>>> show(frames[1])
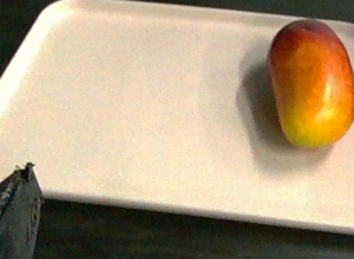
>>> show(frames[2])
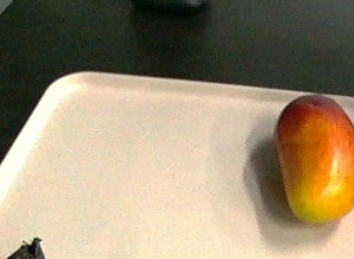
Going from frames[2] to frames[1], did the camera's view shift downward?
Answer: Yes.
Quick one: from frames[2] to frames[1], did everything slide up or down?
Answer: Up.
